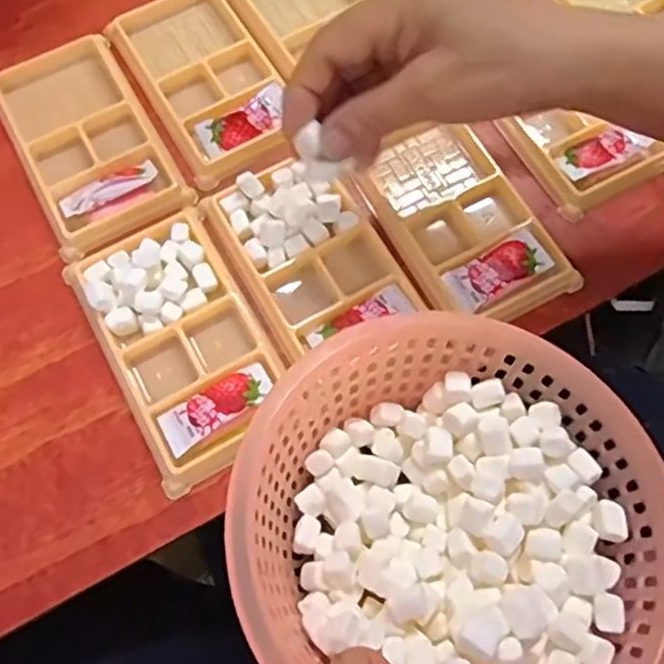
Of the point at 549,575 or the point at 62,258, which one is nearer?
the point at 549,575

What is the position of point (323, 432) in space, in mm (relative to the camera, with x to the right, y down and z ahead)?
(-4, 46, 315)

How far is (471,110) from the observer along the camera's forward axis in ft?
0.897

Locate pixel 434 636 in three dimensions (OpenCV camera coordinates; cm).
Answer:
(4.1, 12.2, 28.0)

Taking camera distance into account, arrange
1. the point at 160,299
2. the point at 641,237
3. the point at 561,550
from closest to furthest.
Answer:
the point at 561,550, the point at 160,299, the point at 641,237

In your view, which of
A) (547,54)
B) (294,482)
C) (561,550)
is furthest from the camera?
(294,482)

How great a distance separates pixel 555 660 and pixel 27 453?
0.253 m

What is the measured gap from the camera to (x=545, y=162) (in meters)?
0.384

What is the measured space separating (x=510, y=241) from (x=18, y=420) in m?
0.272

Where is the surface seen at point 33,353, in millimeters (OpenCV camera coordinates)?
(-157, 11, 350)

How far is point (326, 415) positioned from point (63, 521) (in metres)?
0.137

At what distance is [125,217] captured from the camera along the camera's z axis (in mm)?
369

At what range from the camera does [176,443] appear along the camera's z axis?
12.88 inches

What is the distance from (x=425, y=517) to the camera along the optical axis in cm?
30.5

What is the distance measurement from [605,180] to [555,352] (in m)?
0.139

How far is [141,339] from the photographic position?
1.133 ft

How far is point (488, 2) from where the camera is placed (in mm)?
257

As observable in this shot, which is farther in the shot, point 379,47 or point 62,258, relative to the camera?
point 62,258

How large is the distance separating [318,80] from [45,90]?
20.6 cm

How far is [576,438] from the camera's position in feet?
1.000

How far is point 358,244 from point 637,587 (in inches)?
8.04

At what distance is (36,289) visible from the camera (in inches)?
14.28

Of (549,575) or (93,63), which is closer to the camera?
(549,575)
